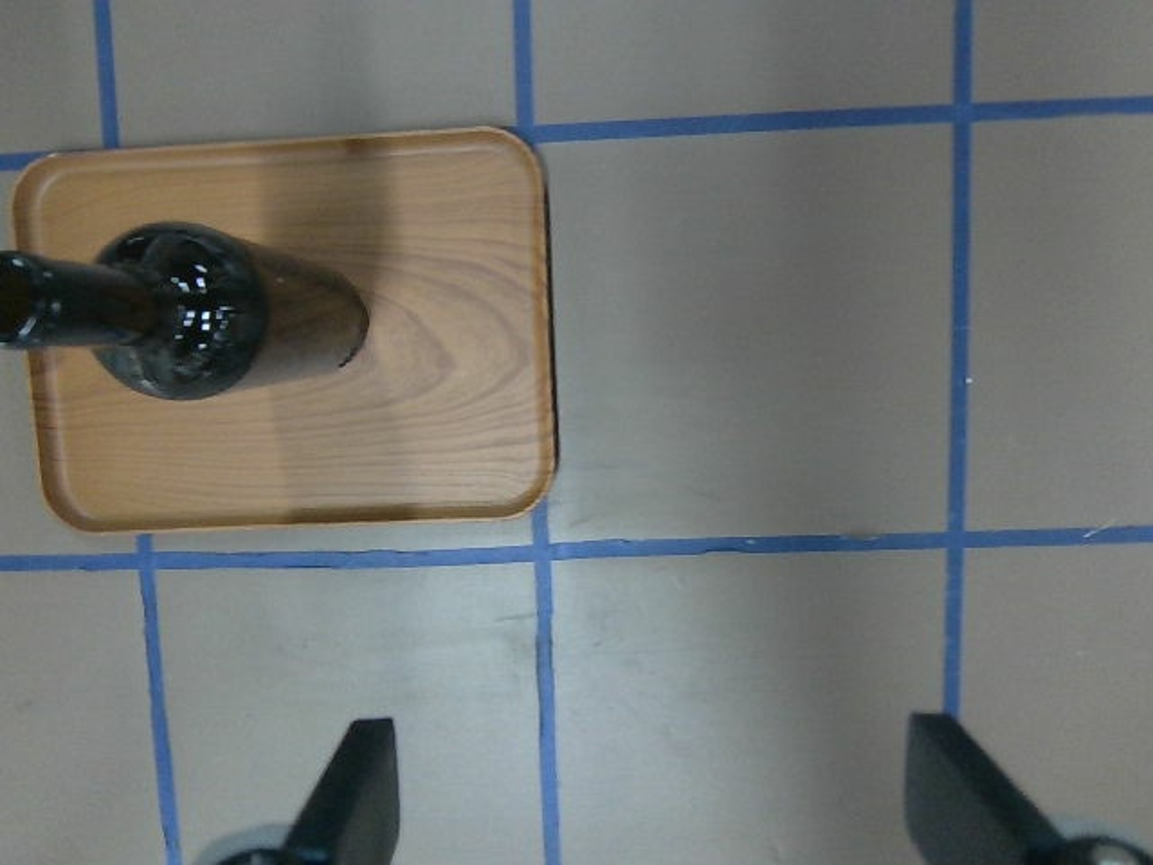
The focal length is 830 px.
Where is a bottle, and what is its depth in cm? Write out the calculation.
Pixel: (190, 310)
Edge pixels: (183, 224), (183, 399)
Size in pixels = 399 - 224 = 175 px
Actual size: about 6.7 cm
Distance from the camera = focal length * actual size / size in pixels = 830 * 6.7 / 175 = 31.8 cm
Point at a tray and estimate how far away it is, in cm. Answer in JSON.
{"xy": [435, 427], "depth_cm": 48.8}
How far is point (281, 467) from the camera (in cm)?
49.6
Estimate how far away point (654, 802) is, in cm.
51.0
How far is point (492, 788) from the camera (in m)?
0.514
